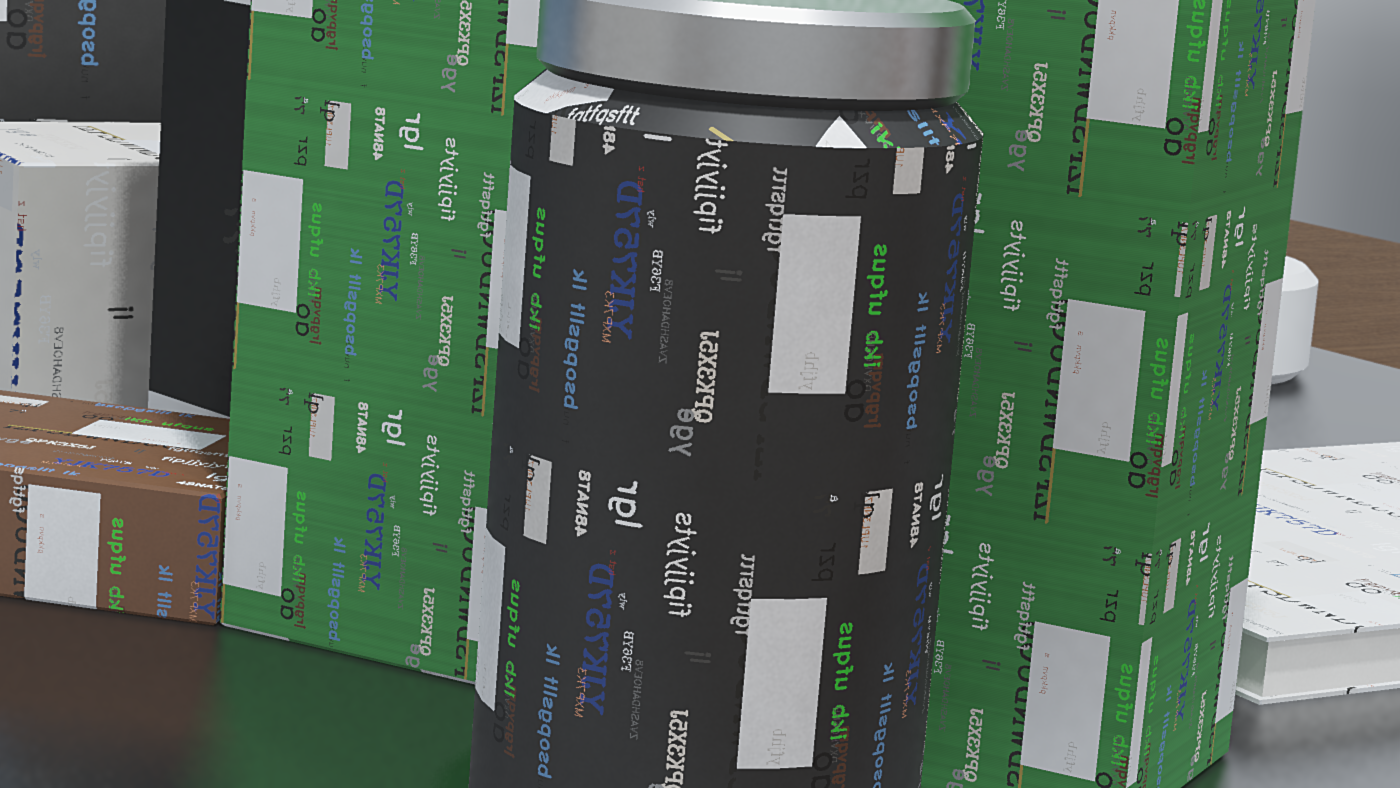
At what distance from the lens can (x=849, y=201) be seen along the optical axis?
0.479 m

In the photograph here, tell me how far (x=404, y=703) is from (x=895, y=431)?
0.494 feet

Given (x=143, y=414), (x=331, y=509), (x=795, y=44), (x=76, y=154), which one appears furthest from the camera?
(x=76, y=154)

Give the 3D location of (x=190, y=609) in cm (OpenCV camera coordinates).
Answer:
(-10.4, 4.4, 64.5)

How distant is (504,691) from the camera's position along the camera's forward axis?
51.0 centimetres

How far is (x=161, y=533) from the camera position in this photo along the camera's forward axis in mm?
644

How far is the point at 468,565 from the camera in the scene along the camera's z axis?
0.616 m

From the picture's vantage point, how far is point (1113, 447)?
55.0cm

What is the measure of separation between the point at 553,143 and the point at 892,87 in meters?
0.053

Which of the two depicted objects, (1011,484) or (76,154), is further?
(76,154)

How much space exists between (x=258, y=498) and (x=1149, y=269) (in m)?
0.195

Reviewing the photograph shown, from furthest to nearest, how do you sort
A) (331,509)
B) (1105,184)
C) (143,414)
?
(143,414) > (331,509) > (1105,184)

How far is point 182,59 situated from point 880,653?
0.299 meters

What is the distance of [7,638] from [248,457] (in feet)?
0.194

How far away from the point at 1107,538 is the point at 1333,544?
194mm

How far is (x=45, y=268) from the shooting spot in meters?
0.792

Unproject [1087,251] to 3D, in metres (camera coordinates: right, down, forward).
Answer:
(0.067, -0.025, 0.547)

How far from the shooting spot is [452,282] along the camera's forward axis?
60.8cm

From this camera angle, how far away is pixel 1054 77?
546mm

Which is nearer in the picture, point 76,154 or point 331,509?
point 331,509

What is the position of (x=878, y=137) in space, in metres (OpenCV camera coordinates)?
(0.027, -0.039, 0.481)

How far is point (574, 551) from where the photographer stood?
0.494 meters

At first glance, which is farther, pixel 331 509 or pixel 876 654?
pixel 331 509
